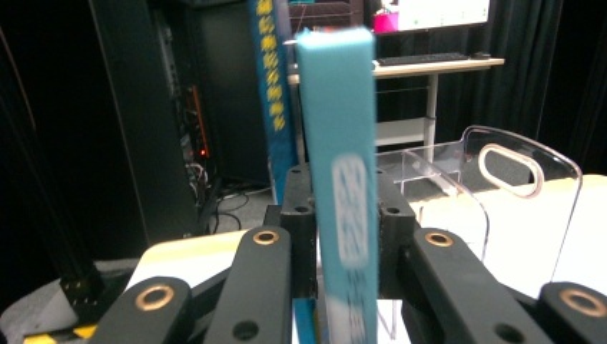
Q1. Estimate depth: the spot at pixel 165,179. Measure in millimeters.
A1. approximately 1443mm

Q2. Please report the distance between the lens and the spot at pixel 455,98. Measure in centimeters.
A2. approximately 212.7cm

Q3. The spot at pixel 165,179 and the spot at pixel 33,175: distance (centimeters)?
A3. approximately 53.0cm

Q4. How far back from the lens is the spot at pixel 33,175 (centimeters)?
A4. approximately 94.8cm

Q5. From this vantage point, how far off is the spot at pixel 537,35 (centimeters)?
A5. approximately 208.9cm

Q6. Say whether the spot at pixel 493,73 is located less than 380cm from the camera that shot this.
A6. yes

